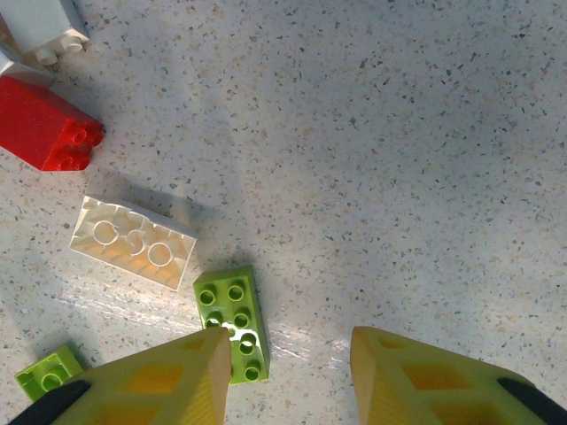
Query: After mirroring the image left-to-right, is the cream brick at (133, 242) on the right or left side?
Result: Right.
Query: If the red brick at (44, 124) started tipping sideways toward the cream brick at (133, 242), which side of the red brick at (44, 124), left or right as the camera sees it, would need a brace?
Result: Right.
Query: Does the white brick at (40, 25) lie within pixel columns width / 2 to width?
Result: No.
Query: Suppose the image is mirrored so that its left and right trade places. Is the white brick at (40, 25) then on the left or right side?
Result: Right.
